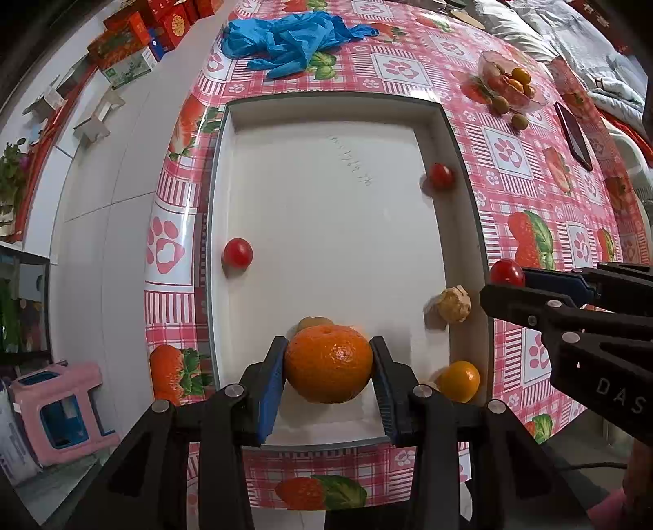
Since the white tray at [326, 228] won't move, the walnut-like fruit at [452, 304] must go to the left in the image to meet it.
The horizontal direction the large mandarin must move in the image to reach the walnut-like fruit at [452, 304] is right.
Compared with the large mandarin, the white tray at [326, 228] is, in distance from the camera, farther.
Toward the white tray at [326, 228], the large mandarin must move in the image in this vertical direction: up.
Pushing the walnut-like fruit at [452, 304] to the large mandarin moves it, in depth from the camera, closer
